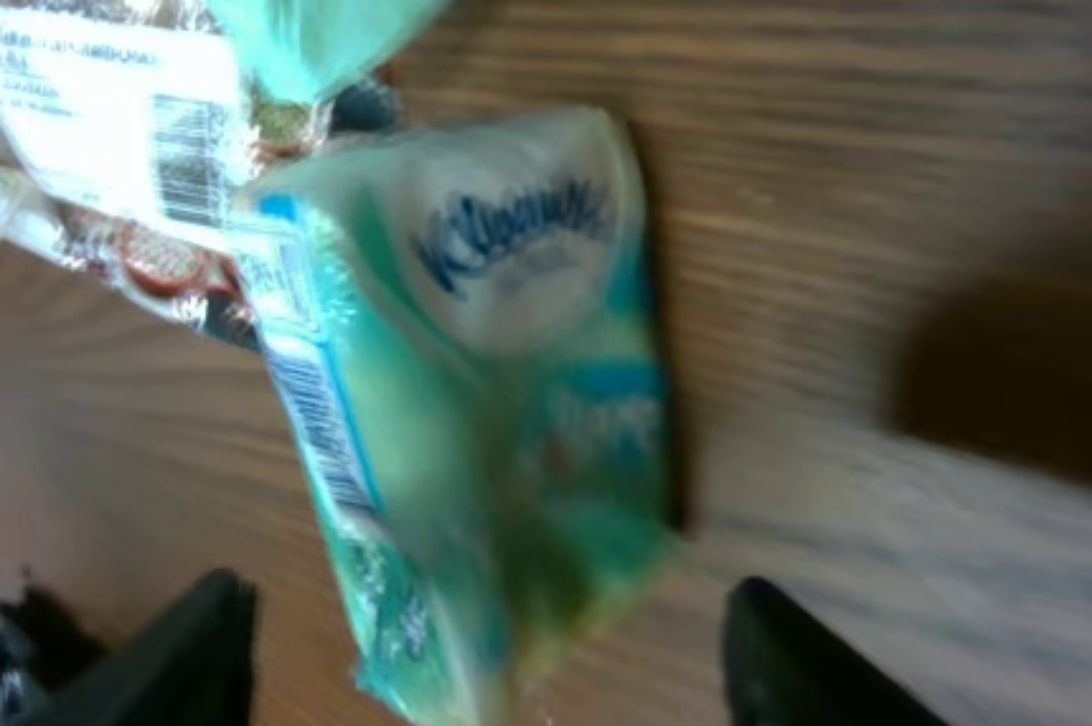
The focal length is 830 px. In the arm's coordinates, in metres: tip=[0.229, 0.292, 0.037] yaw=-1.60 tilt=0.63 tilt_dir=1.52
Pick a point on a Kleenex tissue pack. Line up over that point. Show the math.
Kleenex tissue pack: at (496, 409)
Going straight down, the gripper lands at: (625, 500)
Error right in the picture ≈ -0.011 m
Error up in the picture ≈ 0.019 m
Picture right, in the arm's axes = (cos(yaw), sin(yaw)) = (cos(-1.60), sin(-1.60)) = (-0.029, -1.000)
Picture up, in the arm's axes = (-sin(yaw), cos(yaw)) = (1.000, -0.029)
Move = error right × picture right + error up × picture up = -0.011 × (-0.029, -1.000) + 0.019 × (1.000, -0.029) = (0.019, 0.010) m
Target = tip + move = (0.229, 0.292) + (0.019, 0.010) = (0.248, 0.302) m
Length of the move = √(0.019² + 0.010²) = 0.021 m
Lined up before the move (within 0.02 m)? 0.021 ≥ 0.02, so no
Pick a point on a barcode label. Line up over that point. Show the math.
Barcode label: at (8, 90)
Going straight down, the gripper lands at: (625, 500)
Error right in the picture ≈ -0.118 m
Error up in the picture ≈ 0.048 m
Picture right, in the arm's axes = (cos(yaw), sin(yaw)) = (cos(-1.60), sin(-1.60)) = (-0.029, -1.000)
Picture up, in the arm's axes = (-sin(yaw), cos(yaw)) = (1.000, -0.029)
Move = error right × picture right + error up × picture up = -0.118 × (-0.029, -1.000) + 0.048 × (1.000, -0.029) = (0.051, 0.117) m
Target = tip + move = (0.229, 0.292) + (0.051, 0.117) = (0.280, 0.409) m
Length of the move = √(0.051² + 0.117²) = 0.128 m
Lined up before the move (within 0.02 m)? 0.128 ≥ 0.02, so no
